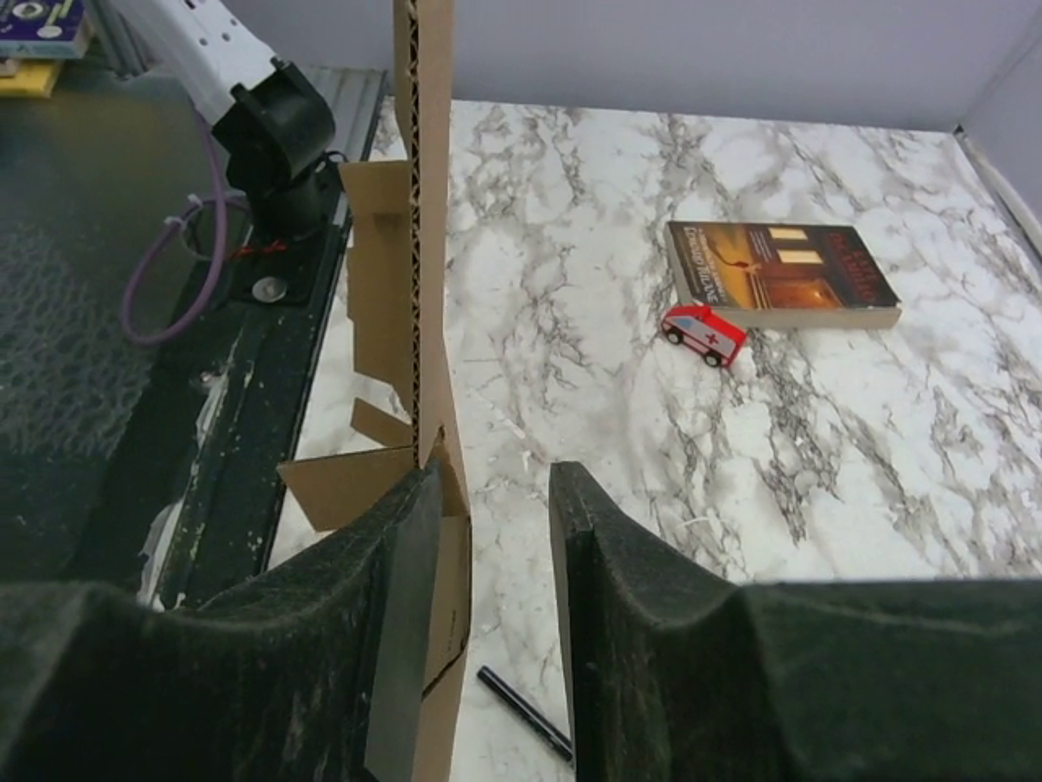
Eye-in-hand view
> What does the small red toy car measure across?
around 3.7 cm
> Can you estimate how long the small red toy car is?
around 6.6 cm
> Identify whichever of the dark book and the cardboard located at column 396, row 196 lies farther from the camera.
the dark book
> Length of the dark book?
around 20.1 cm
